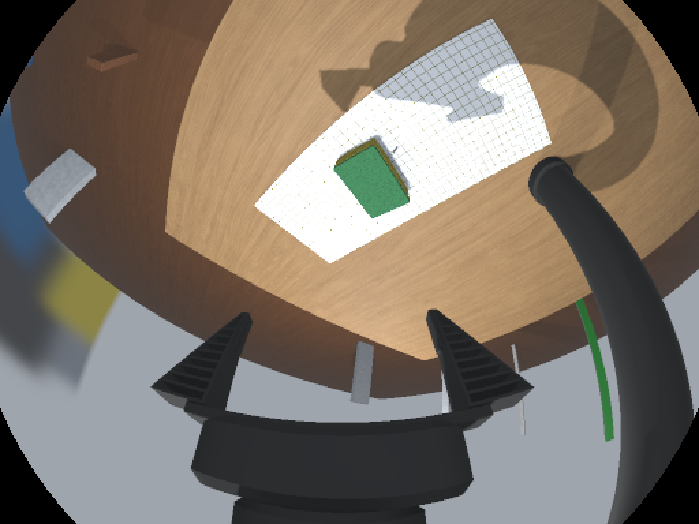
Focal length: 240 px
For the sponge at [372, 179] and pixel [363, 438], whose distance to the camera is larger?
The sponge at [372, 179]
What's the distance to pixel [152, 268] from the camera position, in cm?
190.4 centimetres
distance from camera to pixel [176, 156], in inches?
13.1 inches
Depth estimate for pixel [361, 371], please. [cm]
215.8 centimetres
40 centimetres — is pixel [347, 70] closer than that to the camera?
Yes
